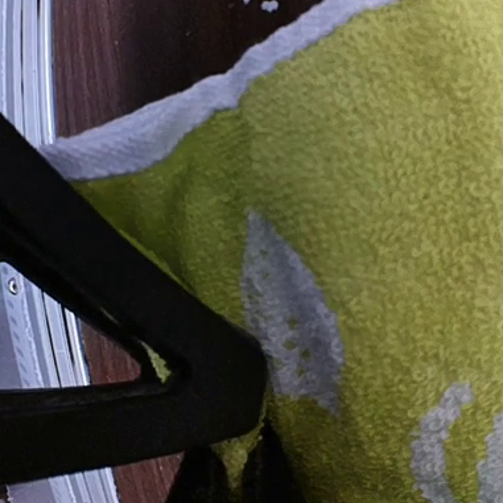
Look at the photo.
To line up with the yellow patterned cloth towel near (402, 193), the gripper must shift right.
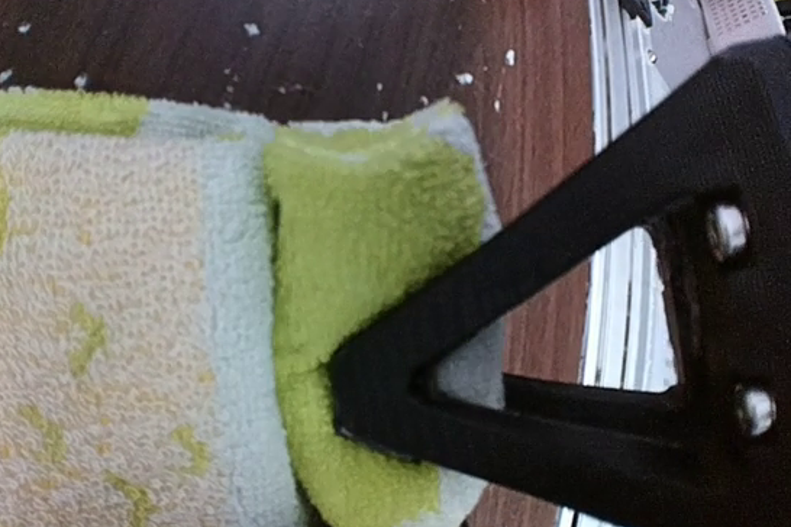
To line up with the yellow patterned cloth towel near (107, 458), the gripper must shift left.
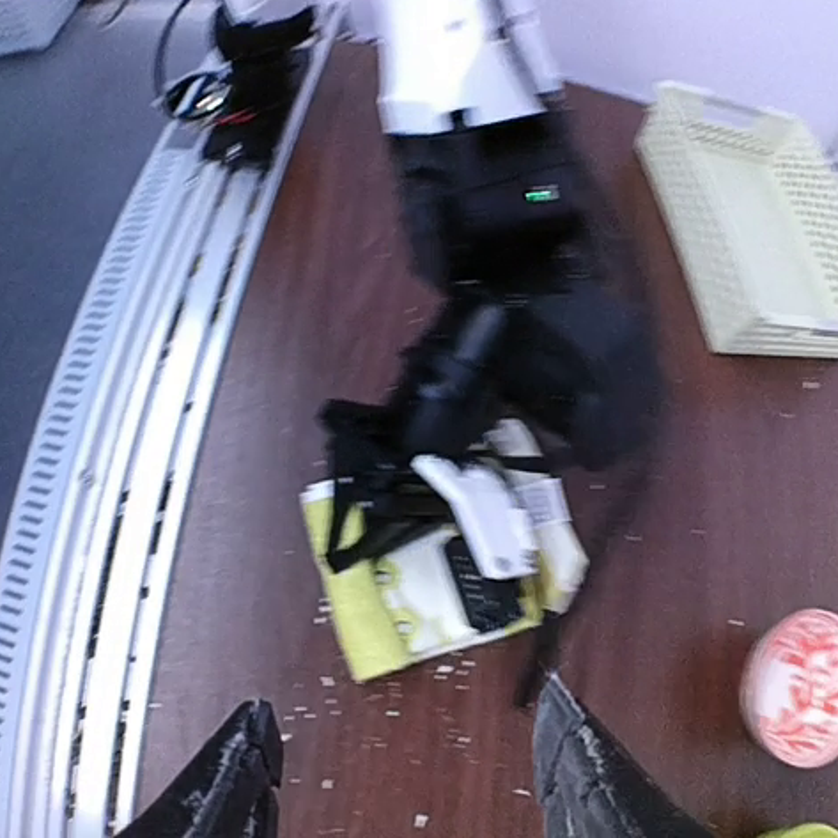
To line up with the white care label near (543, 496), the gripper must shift right.
